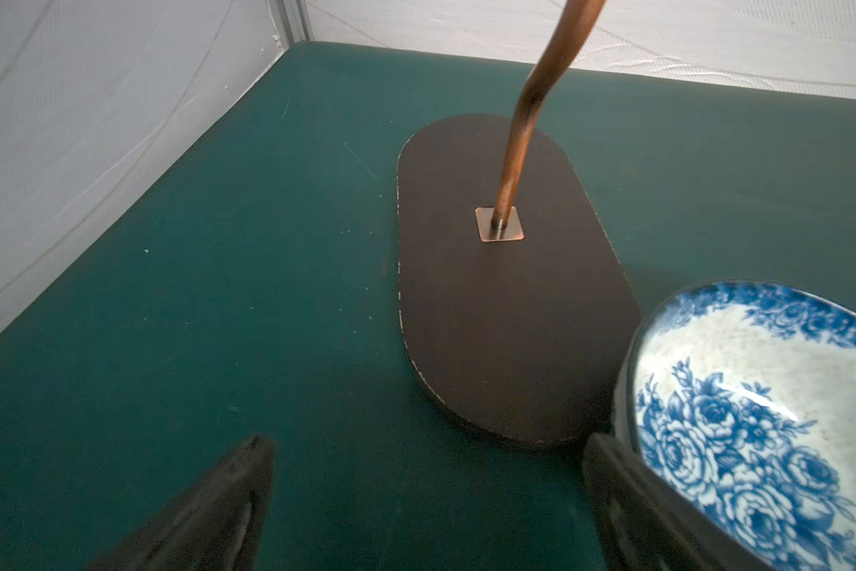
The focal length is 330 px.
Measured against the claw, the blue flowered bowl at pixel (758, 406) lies right.
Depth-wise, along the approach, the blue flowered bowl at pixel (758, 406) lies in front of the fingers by 3.4 cm.
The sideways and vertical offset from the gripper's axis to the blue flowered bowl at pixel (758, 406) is 13.5 cm to the right and 2.0 cm down.
